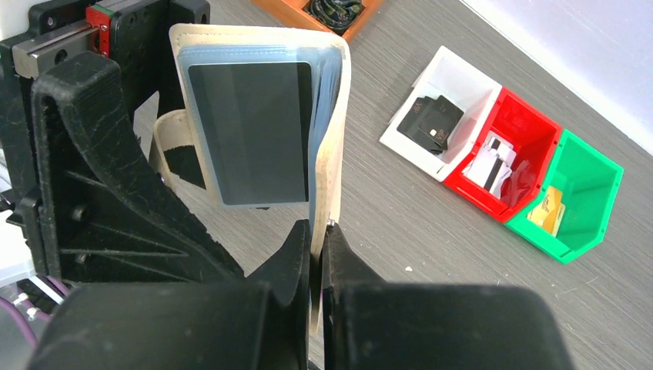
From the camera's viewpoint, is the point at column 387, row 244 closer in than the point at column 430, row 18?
yes
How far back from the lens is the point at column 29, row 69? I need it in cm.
approximately 9.6 cm
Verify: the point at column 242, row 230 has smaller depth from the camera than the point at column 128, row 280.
no
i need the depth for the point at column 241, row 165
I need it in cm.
approximately 18.2 cm
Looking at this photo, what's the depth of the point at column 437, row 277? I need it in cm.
approximately 51.6 cm
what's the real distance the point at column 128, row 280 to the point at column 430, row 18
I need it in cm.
approximately 68.9 cm
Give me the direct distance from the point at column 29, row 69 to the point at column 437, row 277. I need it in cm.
approximately 52.6 cm
